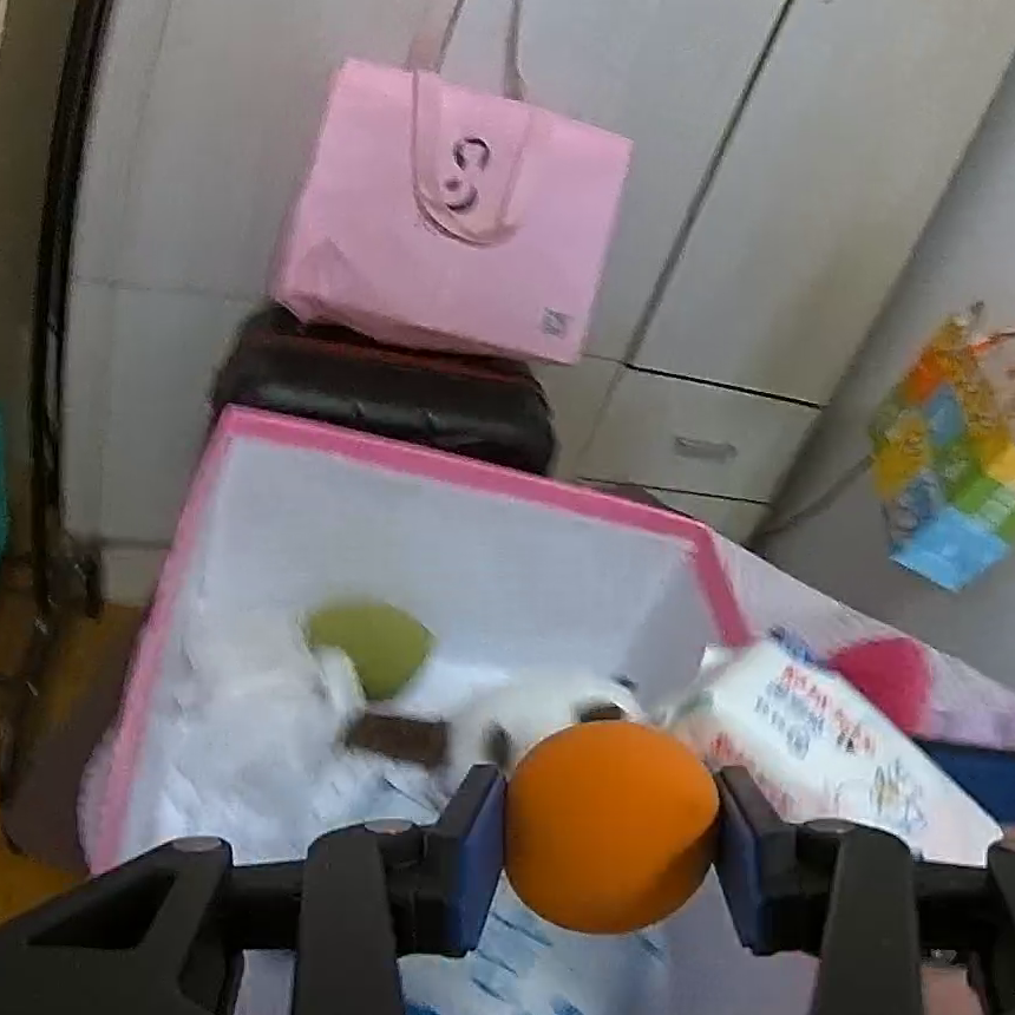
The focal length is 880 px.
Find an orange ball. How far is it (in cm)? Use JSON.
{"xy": [606, 827], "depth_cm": 13.1}
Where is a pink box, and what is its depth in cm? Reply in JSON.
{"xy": [403, 467], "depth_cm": 33.1}
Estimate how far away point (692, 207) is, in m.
1.002
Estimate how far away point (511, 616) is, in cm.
38.8
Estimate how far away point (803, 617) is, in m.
0.592
